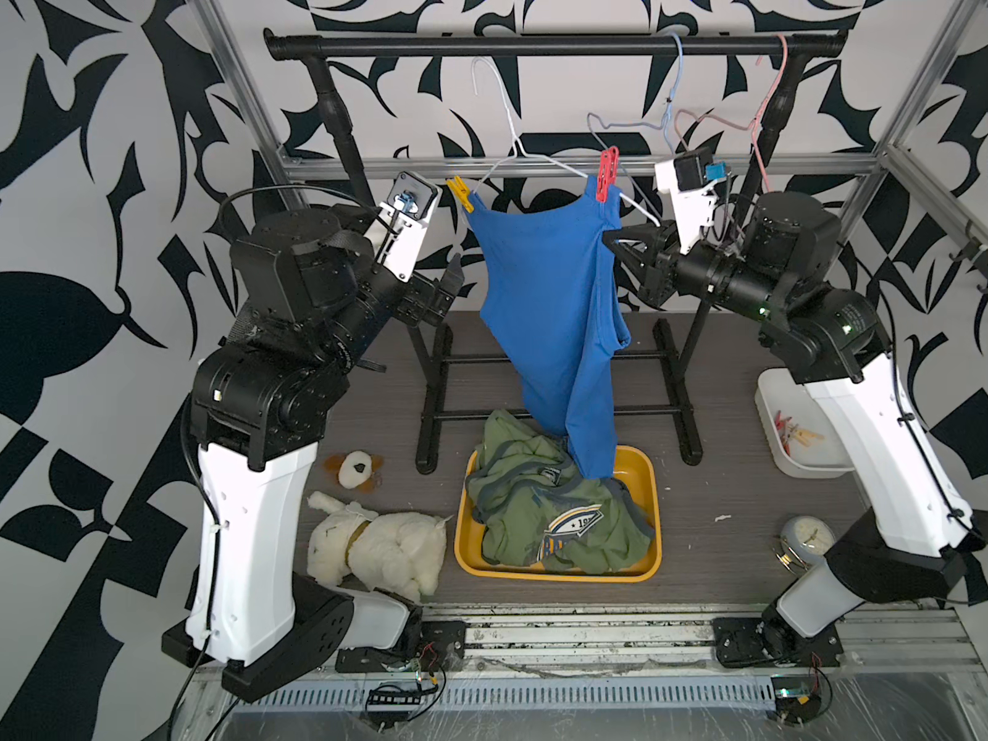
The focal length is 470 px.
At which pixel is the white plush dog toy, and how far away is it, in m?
(402, 554), 0.741 m
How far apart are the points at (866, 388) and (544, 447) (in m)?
0.562
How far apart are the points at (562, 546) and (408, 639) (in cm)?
26.6
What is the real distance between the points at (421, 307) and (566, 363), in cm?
30.8
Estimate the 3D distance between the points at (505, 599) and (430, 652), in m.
0.139
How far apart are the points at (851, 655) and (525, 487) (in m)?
0.582
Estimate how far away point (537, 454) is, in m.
0.855
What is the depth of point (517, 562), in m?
0.792
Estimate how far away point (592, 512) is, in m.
0.795
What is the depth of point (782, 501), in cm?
94.6
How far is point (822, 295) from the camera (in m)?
0.449
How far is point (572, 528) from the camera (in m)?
0.783
